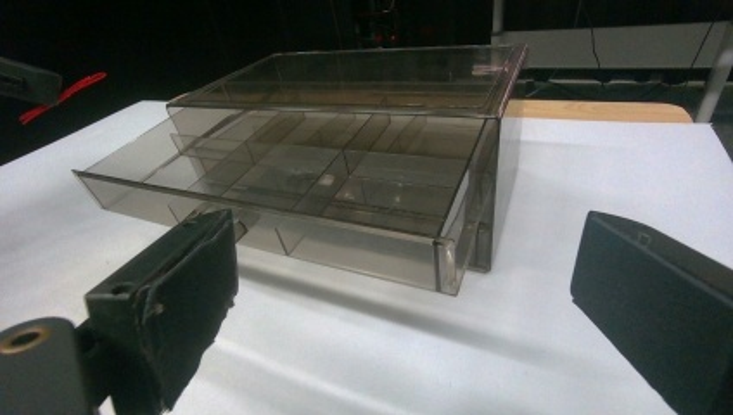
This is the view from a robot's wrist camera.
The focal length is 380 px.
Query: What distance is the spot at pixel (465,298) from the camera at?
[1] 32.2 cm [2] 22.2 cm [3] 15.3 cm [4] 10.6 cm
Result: [2]
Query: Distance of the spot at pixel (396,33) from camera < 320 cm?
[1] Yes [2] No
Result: [1]
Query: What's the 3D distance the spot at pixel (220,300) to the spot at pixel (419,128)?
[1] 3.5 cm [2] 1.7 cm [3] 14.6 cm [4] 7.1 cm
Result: [3]
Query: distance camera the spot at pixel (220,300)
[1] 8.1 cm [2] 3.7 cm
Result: [1]
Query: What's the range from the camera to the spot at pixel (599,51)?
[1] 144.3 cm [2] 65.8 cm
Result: [1]
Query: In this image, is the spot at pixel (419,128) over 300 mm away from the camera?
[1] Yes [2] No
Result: [2]
